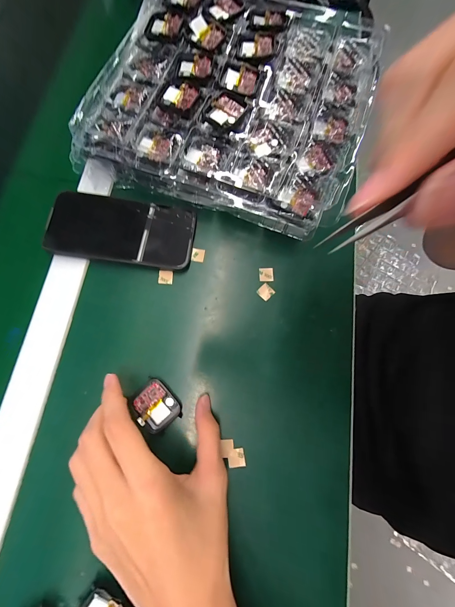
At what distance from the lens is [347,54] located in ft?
1.006

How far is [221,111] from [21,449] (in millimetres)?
385

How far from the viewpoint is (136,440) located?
0.173m

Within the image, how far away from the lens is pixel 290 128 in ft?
0.911

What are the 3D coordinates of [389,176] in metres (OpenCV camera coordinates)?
(0.052, -0.041, 0.088)

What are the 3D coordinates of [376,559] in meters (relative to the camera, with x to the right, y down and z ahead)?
(0.478, 0.842, 0.845)

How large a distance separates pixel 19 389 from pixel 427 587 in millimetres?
1293

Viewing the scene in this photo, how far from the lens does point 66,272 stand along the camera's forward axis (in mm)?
265

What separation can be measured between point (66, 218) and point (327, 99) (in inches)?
12.68

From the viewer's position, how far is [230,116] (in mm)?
264

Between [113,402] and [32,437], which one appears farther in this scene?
[32,437]

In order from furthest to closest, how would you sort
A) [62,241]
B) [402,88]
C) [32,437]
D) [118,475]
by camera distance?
[62,241], [32,437], [118,475], [402,88]

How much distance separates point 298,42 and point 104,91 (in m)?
0.236

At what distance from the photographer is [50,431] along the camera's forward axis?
22.7cm

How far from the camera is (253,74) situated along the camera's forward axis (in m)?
0.284

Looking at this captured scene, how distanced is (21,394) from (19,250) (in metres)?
1.589

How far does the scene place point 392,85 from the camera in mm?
95

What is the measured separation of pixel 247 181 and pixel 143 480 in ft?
0.874

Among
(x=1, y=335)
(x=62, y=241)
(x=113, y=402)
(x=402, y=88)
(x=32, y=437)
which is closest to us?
(x=402, y=88)

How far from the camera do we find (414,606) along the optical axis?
0.812m

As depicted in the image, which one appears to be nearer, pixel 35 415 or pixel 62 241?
pixel 35 415

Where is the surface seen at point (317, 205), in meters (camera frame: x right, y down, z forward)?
(0.087, -0.096, 0.258)

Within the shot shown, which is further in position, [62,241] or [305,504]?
[62,241]
